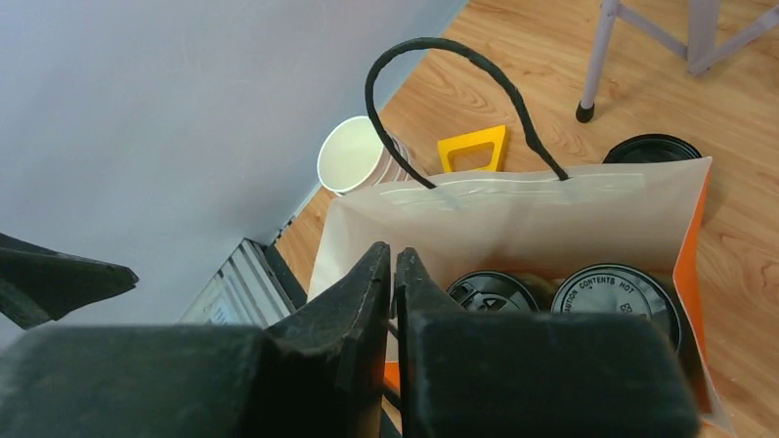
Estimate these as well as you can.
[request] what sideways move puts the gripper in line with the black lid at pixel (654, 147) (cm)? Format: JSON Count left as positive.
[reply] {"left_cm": -24.2}
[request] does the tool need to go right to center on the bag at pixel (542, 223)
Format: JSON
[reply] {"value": true}
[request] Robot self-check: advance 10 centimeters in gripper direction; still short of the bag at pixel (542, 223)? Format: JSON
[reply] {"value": false}
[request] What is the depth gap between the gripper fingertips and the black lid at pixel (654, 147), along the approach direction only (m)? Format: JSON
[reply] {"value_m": 0.218}
